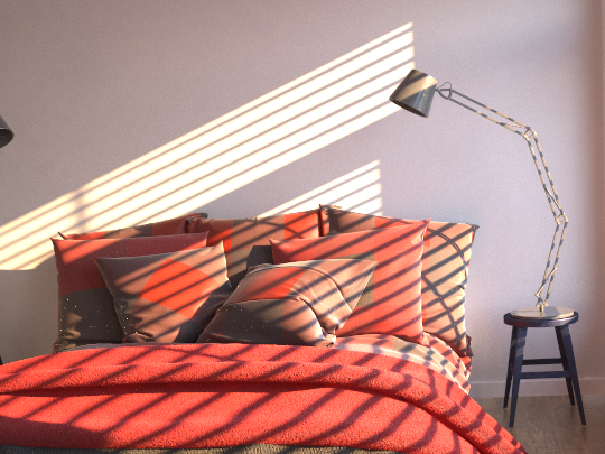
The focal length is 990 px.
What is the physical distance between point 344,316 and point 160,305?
2.64 feet

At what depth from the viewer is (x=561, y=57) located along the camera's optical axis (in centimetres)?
481

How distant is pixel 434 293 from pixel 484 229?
601mm

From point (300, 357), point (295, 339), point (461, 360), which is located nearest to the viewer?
point (300, 357)

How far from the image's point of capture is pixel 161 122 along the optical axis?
5134 mm

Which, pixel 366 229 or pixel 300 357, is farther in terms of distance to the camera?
pixel 366 229

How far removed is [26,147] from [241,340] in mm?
1917

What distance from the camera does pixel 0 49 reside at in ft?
17.2

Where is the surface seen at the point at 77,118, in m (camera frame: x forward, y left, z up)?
(5.20, 1.16, 0.56)

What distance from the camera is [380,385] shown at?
303cm

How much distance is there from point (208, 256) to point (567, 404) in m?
1.87

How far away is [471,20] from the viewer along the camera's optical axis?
191 inches

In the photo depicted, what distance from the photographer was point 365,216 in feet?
15.6

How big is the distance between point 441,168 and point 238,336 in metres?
1.49

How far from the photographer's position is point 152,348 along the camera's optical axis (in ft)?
11.6

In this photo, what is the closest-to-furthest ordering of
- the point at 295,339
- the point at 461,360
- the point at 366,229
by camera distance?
the point at 295,339, the point at 461,360, the point at 366,229

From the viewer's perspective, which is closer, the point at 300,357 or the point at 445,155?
the point at 300,357

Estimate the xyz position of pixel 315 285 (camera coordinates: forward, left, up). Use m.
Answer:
(4.11, -0.05, -0.24)

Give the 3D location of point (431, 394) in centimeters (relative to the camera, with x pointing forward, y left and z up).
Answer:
(303, -40, -51)

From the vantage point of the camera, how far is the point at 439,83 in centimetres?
491

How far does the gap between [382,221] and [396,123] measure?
1.74 feet

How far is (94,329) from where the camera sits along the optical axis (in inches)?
175

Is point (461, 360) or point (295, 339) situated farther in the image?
point (461, 360)
